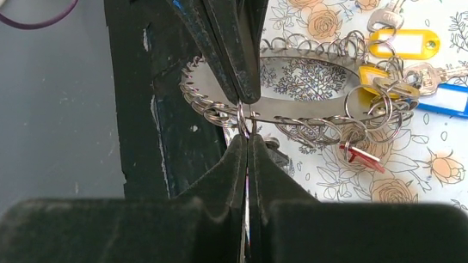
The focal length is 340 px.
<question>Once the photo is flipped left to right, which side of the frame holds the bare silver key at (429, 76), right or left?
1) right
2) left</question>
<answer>2</answer>
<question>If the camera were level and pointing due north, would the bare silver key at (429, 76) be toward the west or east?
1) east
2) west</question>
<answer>1</answer>
